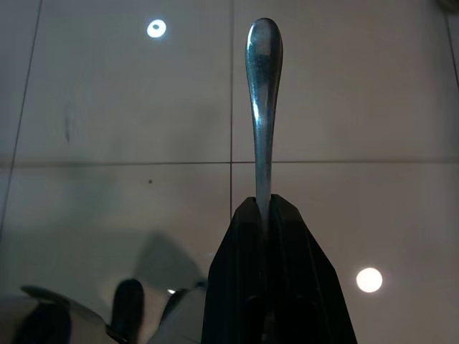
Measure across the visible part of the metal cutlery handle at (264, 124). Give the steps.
Physical size: about 7.3 cm
Edges: (264, 18), (264, 221)
Size in the image = 221 - 18 = 203 px
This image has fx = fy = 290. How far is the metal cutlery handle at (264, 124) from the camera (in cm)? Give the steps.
Depth = focal length * physical size / size in the image = 290 * 7.3 / 203 = 10.4 cm
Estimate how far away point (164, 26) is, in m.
0.880
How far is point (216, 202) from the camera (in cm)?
71.5
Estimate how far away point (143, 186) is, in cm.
76.1
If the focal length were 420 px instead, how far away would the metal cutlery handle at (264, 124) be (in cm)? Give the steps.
Depth = focal length * physical size / size in the image = 420 * 7.3 / 203 = 15.1 cm
